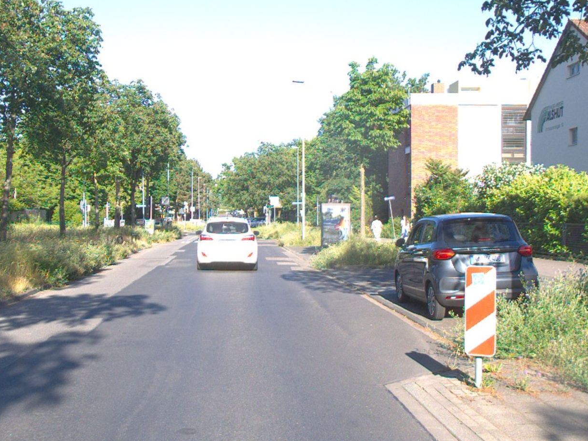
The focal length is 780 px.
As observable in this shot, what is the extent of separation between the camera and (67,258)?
17.7 m

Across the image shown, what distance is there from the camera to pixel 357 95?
82.7ft

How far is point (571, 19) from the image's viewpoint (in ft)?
38.4

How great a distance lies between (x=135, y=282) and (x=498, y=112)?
4626 centimetres

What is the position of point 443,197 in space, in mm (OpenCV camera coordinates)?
(7263, -1093, 38480)

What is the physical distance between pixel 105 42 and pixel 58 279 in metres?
9.46

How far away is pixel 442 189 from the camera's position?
39136mm

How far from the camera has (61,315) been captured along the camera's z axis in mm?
12166

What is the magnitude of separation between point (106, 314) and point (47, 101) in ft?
38.8

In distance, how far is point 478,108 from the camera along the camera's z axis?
5961 cm

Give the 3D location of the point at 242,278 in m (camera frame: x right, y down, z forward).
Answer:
(-1.32, 1.41, 19.75)

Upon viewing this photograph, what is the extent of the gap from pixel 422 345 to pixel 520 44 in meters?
5.22

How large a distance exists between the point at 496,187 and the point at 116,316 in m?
21.1

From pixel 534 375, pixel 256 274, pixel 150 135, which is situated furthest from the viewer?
pixel 150 135

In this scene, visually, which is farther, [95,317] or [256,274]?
[256,274]

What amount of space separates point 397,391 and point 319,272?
53.2 ft

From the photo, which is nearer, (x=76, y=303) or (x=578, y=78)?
(x=76, y=303)

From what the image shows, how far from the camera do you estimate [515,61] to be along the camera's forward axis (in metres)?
12.3

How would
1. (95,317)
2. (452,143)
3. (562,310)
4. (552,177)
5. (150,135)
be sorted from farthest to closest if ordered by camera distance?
1. (452,143)
2. (150,135)
3. (552,177)
4. (95,317)
5. (562,310)

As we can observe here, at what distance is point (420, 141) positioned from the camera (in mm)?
59115

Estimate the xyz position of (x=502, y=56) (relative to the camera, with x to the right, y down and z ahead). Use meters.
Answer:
(3.26, -2.45, 12.41)

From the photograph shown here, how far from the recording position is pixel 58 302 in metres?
14.3

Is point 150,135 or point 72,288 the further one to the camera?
point 150,135
